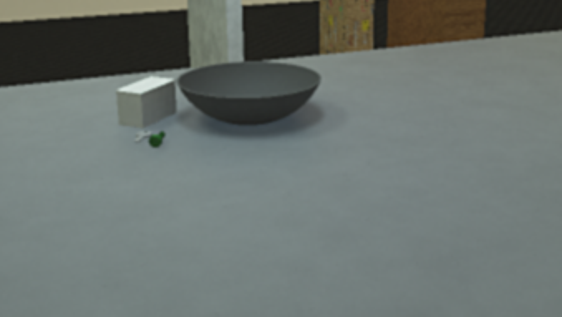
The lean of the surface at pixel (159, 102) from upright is 0 degrees.
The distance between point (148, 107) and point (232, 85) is 6 inches.
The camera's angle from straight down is 70 degrees.
